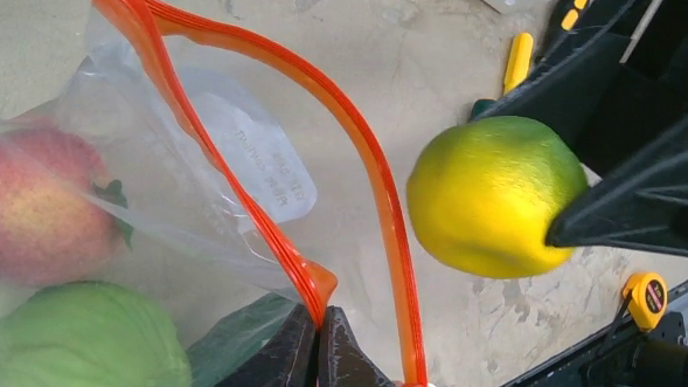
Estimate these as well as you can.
- Ignore everything else; how wide is the citrus seen at (494, 197)? Reply in plain English.
- The citrus seen at (494, 197) measures 6.2 centimeters across.
- Based on this photo, what's the distance between the cabbage seen at (78, 346) and the citrus seen at (494, 197)? Reply in plain English.
- Going straight from the cabbage seen at (78, 346) to the citrus seen at (494, 197) covers 18.3 centimeters.
